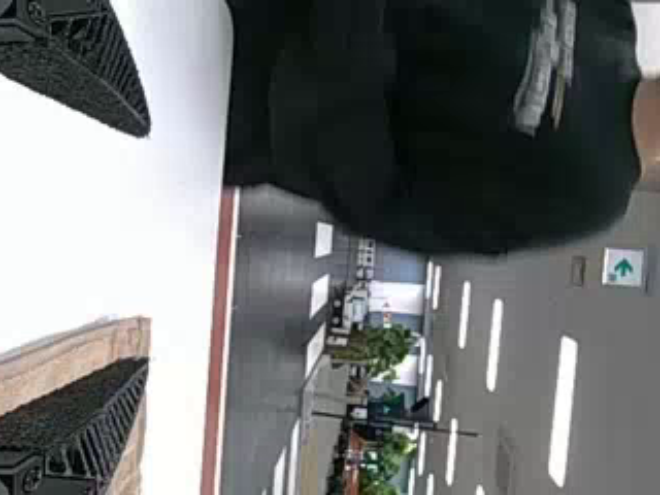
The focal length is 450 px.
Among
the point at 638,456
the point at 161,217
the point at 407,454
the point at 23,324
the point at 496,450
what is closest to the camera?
the point at 23,324

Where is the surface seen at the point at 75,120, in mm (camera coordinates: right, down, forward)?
(-183, -91, 316)

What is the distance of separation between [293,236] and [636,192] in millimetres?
3301

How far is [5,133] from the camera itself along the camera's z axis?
0.846 feet

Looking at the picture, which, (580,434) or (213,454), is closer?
(213,454)

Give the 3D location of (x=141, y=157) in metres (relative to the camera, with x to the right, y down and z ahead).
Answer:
(-0.173, -0.082, 0.405)

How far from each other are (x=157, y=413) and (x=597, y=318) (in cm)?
375.3

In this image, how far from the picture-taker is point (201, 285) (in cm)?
55.6

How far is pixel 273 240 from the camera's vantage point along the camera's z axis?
4255 mm

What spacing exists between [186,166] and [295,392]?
5827 mm

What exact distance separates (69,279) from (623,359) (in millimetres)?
3544

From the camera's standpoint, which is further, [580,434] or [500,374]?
[500,374]

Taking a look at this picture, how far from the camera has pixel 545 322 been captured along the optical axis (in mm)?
4502

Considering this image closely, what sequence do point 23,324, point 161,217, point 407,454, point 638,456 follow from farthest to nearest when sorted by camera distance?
point 407,454, point 638,456, point 161,217, point 23,324

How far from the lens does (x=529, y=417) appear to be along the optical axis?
475.5cm

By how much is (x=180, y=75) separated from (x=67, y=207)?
8.54 inches

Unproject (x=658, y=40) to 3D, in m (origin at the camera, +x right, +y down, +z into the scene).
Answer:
(1.398, -0.883, 1.889)

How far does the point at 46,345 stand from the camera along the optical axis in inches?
11.78

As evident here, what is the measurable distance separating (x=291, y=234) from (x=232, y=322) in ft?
6.490

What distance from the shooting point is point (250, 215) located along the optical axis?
11.494 feet

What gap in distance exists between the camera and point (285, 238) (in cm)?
478.1

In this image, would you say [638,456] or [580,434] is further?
[580,434]

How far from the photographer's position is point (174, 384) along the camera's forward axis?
19.88 inches
